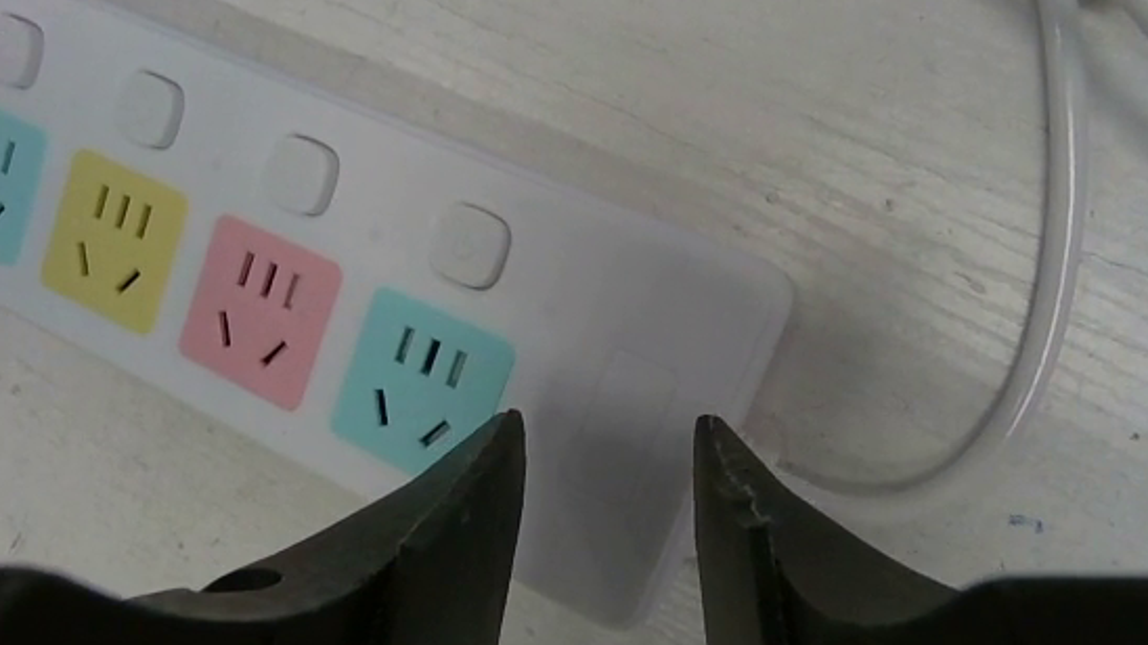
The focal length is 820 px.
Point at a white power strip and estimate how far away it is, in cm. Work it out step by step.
Position in the image: (350, 285)
Edge pixels: (258, 441), (386, 120)
Apparent size = √((386 − 258)² + (441 − 120)²) = 346 px
Real size ≈ 7.5 cm
Distance = focal length × real size ÷ apparent size = 820 × 7.5 ÷ 346 = 17.8 cm
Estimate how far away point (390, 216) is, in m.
0.167
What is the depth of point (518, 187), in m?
0.160
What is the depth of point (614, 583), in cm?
16.0
